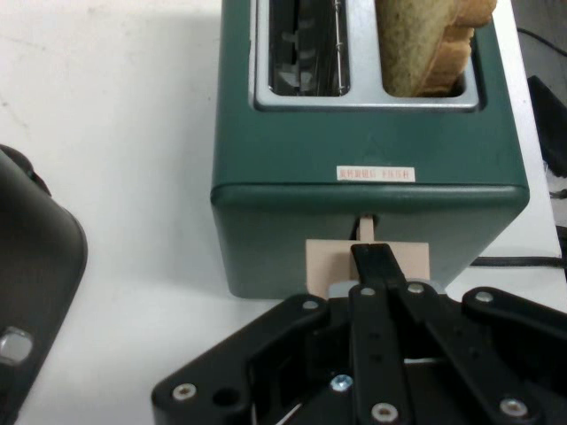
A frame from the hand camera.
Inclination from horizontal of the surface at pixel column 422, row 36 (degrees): 76°
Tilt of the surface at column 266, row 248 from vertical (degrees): 2°
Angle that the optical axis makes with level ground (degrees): 65°
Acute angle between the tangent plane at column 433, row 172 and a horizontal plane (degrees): 1°
